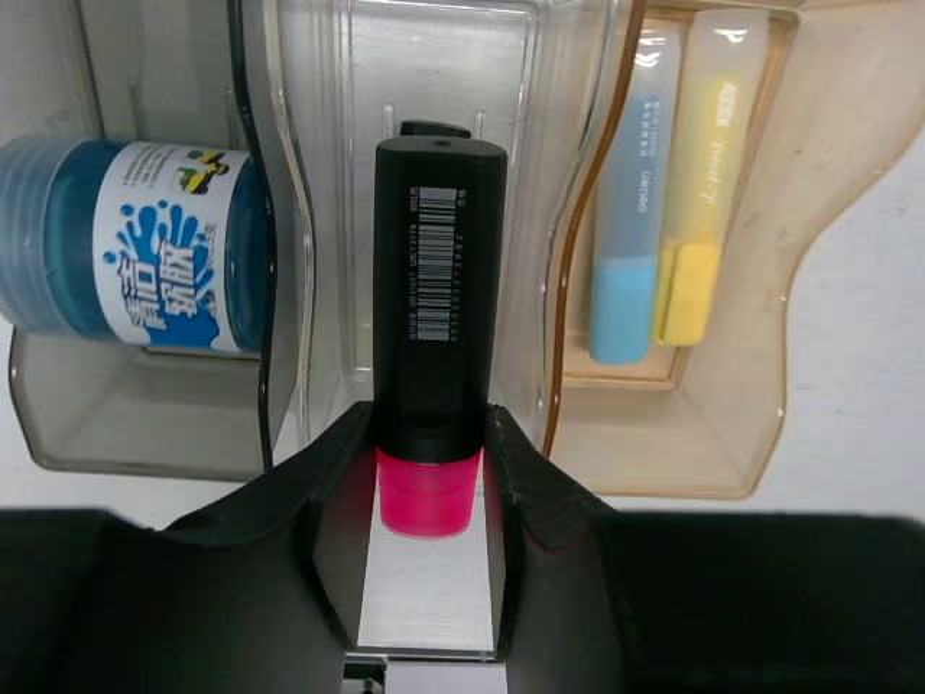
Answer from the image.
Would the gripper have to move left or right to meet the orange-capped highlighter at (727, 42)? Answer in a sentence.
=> Relative to the end effector, the orange-capped highlighter at (727, 42) falls on the right.
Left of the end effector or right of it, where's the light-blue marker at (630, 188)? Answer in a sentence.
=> Relative to my fingers, the light-blue marker at (630, 188) is on my right.
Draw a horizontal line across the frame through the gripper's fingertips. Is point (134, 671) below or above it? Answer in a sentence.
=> In the frame, point (134, 671) is below the gripper's fingertips.
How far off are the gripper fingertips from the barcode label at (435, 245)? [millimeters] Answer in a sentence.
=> Distance from the claw tips to the barcode label at (435, 245) is estimated at 49mm.
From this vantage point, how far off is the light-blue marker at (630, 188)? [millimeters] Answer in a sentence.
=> Seen from the camera, the light-blue marker at (630, 188) lies at a depth of 196mm.
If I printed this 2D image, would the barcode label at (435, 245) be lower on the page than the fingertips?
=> No.
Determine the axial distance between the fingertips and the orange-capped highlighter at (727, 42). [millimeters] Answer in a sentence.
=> Along where the gripper points, the separation between its tips and the orange-capped highlighter at (727, 42) is 111mm.
